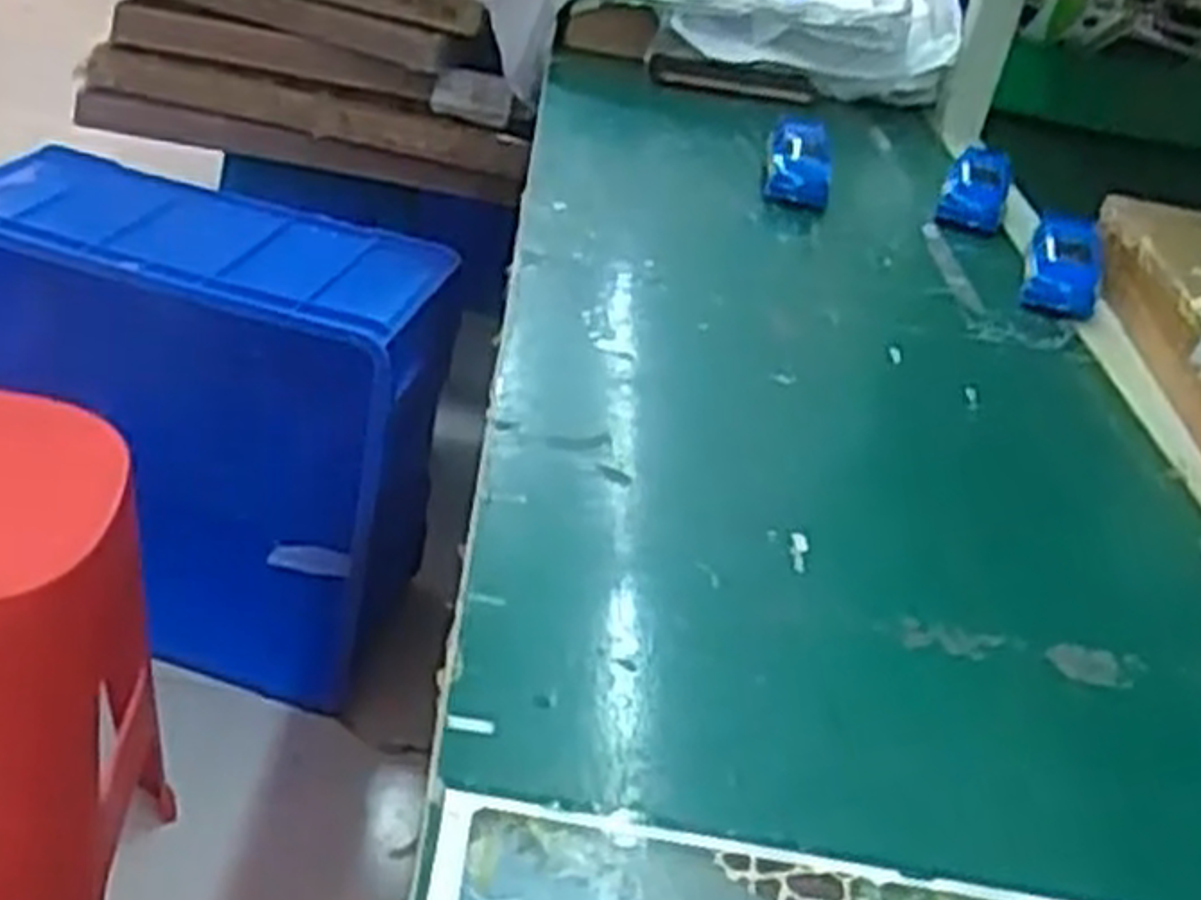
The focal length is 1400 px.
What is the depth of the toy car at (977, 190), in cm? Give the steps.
Edges: (985, 145), (963, 232)
True size ~ 7.4 cm
Apparent size = sqrt((985 - 963)**2 + (232 - 145)**2) = 90 px
Depth = focal length * true size / apparent size = 1400 * 7.4 / 90 = 115.1 cm
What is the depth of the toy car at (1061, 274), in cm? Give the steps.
Edges: (1061, 214), (1061, 318)
True size ~ 7.6 cm
Apparent size = 318 - 214 = 104 px
Depth = focal length * true size / apparent size = 1400 * 7.6 / 104 = 102.3 cm
